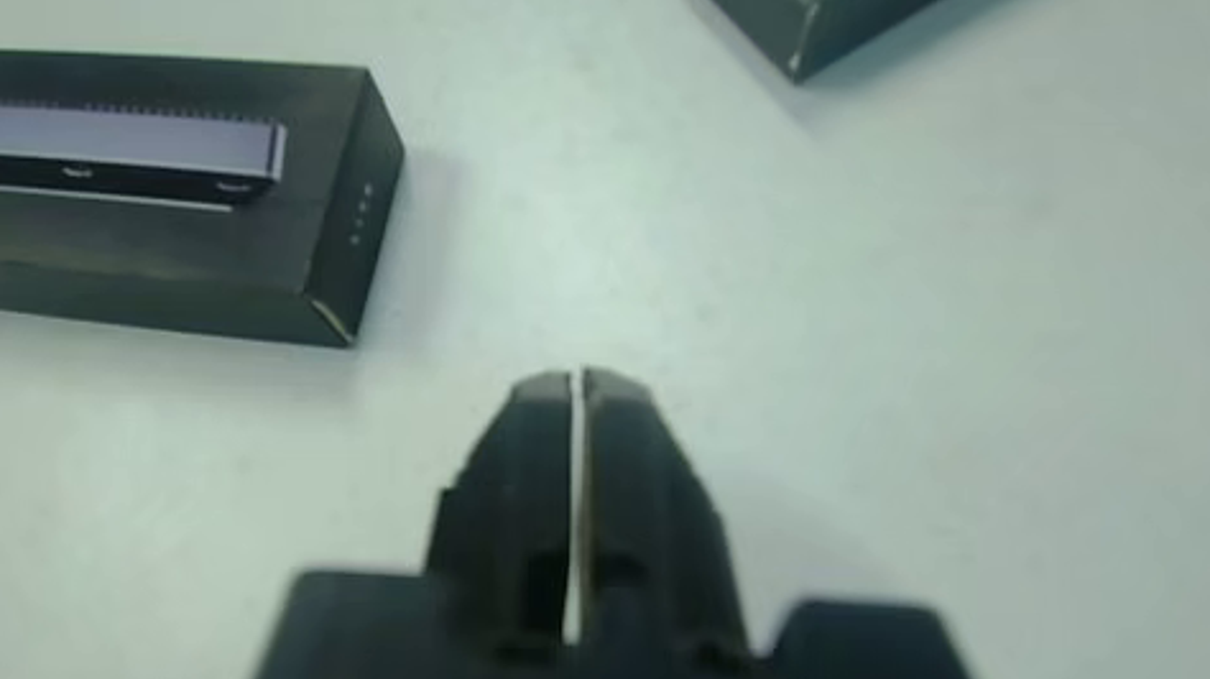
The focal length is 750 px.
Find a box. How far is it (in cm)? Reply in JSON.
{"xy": [131, 190], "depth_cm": 15.4}
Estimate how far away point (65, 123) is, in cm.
15.7
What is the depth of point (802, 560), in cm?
14.3
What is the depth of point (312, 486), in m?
0.156
